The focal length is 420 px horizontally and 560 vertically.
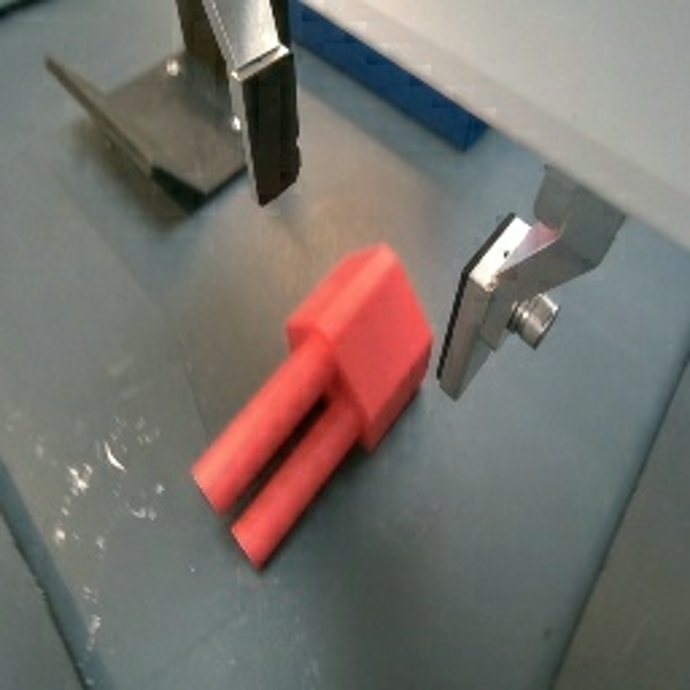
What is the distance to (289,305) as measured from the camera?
0.749ft

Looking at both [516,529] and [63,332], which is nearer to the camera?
[516,529]

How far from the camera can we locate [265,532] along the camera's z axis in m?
0.160

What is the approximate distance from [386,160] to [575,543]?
0.664 feet

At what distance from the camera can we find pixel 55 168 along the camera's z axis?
0.276m

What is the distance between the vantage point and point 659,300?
234 millimetres

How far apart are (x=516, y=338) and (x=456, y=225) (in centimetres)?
6.8

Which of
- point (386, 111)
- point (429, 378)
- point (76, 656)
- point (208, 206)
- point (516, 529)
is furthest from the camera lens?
point (386, 111)

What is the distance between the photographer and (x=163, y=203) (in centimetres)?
26.3

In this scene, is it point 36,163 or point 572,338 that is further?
point 36,163

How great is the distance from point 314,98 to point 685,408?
0.270 metres

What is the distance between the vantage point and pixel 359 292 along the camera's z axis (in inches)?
6.53

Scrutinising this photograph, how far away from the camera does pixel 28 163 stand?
0.278m

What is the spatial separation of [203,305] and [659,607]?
218mm

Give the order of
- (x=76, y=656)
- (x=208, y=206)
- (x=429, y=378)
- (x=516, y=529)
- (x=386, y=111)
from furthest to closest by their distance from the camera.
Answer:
(x=386, y=111) → (x=208, y=206) → (x=429, y=378) → (x=516, y=529) → (x=76, y=656)

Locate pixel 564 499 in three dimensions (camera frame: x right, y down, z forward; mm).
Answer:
(100, 51, 183)

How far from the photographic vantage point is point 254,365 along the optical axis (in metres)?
0.211

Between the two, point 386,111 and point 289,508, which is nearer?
point 289,508

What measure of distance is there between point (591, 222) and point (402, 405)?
0.113 meters

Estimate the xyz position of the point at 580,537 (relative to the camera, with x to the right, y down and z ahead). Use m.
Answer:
(0.103, 0.061, 0.176)

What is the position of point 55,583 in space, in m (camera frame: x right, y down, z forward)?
(-0.112, 0.071, 0.165)

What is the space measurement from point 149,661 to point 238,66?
0.536ft

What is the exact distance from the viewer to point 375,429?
0.582 feet
